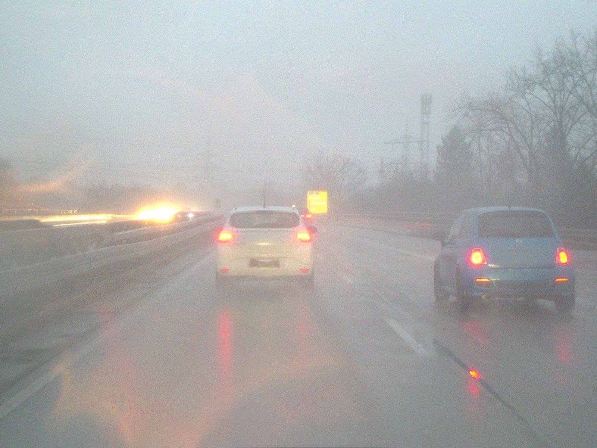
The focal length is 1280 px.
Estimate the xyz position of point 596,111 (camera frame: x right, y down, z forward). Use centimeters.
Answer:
(387, -146, 1657)

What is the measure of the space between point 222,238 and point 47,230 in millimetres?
3490

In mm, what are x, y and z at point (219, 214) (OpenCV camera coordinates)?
(-1306, -164, 21038)

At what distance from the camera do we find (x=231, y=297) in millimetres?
20866

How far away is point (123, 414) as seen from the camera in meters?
9.26

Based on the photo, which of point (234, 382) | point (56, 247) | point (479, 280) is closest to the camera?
point (479, 280)

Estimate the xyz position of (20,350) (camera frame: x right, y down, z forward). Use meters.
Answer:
(-2.89, 1.30, 13.32)

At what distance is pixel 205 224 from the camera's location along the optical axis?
20.9 m

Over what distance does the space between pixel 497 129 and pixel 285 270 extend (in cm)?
552

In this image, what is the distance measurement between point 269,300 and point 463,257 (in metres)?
5.06

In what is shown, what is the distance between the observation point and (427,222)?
16.7m

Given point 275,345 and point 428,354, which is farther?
point 275,345

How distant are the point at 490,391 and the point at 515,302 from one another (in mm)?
1201

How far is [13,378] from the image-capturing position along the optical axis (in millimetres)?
11170

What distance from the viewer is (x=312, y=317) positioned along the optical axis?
20.9m

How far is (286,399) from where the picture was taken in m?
21.1

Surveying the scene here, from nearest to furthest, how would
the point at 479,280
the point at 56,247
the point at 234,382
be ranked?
the point at 479,280 → the point at 56,247 → the point at 234,382

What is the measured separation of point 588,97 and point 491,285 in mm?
2706

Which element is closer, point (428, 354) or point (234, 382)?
point (428, 354)

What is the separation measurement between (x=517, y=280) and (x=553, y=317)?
715 millimetres

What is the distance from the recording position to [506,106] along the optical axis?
16.5 metres

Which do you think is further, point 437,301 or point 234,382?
point 234,382

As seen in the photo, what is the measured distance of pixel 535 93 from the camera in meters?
16.7
